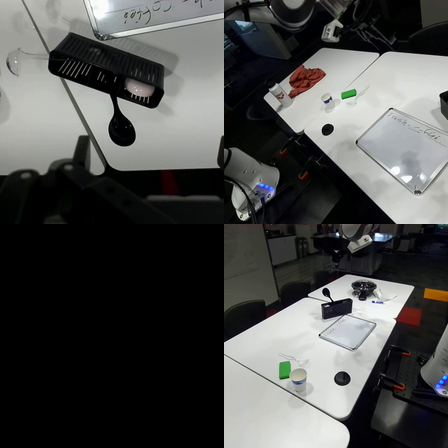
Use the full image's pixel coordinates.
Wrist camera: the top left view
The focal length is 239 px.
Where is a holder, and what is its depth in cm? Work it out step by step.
Location: (107, 61)
Opposite edges: (53, 50), (163, 88)
Apparent size = √((163 - 53)² + (88 - 50)²) = 116 px
True size ≈ 24.8 cm
Distance = focal length · true size / apparent size = 239 · 24.8 / 116 = 51.1 cm
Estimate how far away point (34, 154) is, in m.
0.955
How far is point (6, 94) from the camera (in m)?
0.766
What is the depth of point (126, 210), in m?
0.082
